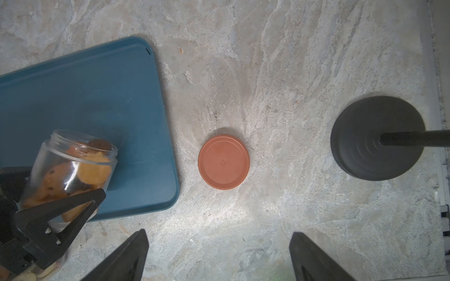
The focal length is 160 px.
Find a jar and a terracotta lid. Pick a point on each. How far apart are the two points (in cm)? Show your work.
Jar: pixel (75, 162), depth ≈ 20.3 cm
Terracotta lid: pixel (224, 159), depth ≈ 24.7 cm
Gap in the image plane ≈ 19.2 cm
Depth gap = 24.7 - 20.3 = 4.4 cm
Straight-line distance = sqrt(gap in the image plane^2 + depth gap^2) = sqrt(19.2^2 + 4.4^2) = 19.7 cm
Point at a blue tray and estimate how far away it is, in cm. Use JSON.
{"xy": [92, 92], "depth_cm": 27.7}
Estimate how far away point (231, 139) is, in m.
0.244
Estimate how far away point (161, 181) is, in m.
0.275
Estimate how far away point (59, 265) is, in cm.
29.6
